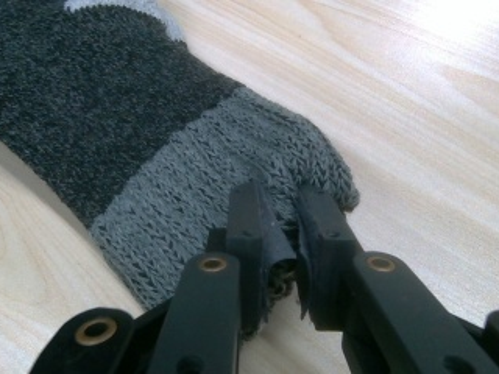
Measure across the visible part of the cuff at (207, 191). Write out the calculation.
Real size ≈ 7.9 cm
Edges: (100, 244), (322, 135)
Size in the image = √((322 − 100)² + (244 − 135)²) = 247 px
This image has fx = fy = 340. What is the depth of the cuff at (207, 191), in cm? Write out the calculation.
Distance from the camera = focal length × real size / size in the image = 340 × 7.9 / 247 = 10.9 cm
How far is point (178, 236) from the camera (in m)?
0.10
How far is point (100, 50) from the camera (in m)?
0.16
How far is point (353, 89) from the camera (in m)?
0.17
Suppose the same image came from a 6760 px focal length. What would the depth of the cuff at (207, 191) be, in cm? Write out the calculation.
Distance from the camera = focal length × real size / size in the image = 6760 × 7.9 / 247 = 216.2 cm
